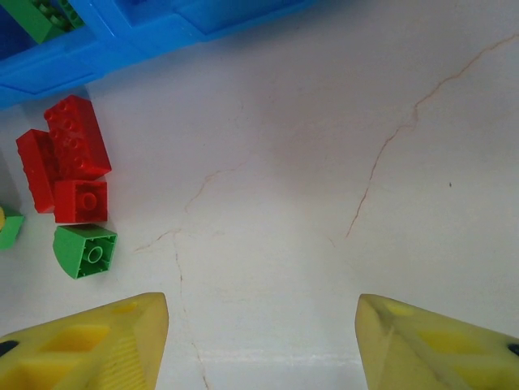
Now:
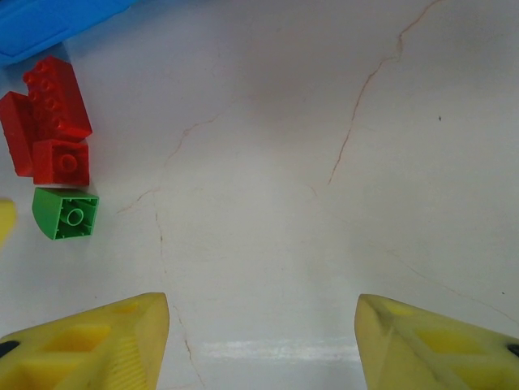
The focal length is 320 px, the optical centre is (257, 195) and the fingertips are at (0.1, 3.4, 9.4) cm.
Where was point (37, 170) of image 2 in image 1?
[59, 208]
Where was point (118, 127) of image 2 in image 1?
[139, 167]
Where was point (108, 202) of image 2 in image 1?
[126, 239]
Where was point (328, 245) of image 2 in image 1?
[345, 294]
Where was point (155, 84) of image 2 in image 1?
[177, 129]
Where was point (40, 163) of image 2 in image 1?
[63, 202]
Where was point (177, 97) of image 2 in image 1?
[199, 144]
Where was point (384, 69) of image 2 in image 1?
[401, 135]
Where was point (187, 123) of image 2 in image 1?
[209, 170]
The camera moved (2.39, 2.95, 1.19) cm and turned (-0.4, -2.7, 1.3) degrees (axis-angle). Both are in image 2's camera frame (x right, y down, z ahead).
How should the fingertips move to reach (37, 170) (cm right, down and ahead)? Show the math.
In image 1: (59, 208)
Lens distortion: small
With the camera's turn undone = (59, 208) rotated by (0.4, 2.7, -1.3) degrees = (80, 210)
Shift in x = 80 − 37 = 43 px
Pixels from centre = 80 − 257 = -177 px
Depth = (focal length × move right − pixels from centre × move ahead) / shift = (320 × 2.39 − (-177) × 1.19) / 43 = (764.8 − (-210.63)) / 43 = 975.43 / 43 = 22.7 cm
Right of the camera ≈ -15.8 cm
Down from the camera ≈ -1.8 cm
Offset = (right, down, depth) − fingertips = (-15.8, -1.8, 22.7) − (0.1, 3.4, 9.4) = (-15.9, -5.2, 13.3) cm
Is that point where the fingertips would close? no
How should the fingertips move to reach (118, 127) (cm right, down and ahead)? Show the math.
In image 1: (139, 167)
Lens distortion: small
With the camera's turn undone = (139, 167) rotated by (0.4, 2.7, -1.3) degrees = (155, 168)
Shift in y = 168 − 127 = 41 px
Pixels from centre = 168 − 195 = -27 px
Depth = (focal length × move down − pixels from centre × move ahead) / shift = (320 × 2.95 − (-27) × 1.19) / 41 = (944 − (-32.13)) / 41 = 976.13 / 41 = 23.8 cm
Right of the camera = (x − centre x) × depth / focal length = (118 − 257) × 23.8 / 320 = -10.3 cm
Down from the camera = (y − centre y) × depth / focal length = (127 − 195) × 23.8 / 320 = -5.1 cm
Offset = (right, down, depth) − fingertips = (-10.3, -5.1, 23.8) − (0.1, 3.4, 9.4) = (-10.4, -8.5, 14.4) cm
Is that point where the fingertips would close? no
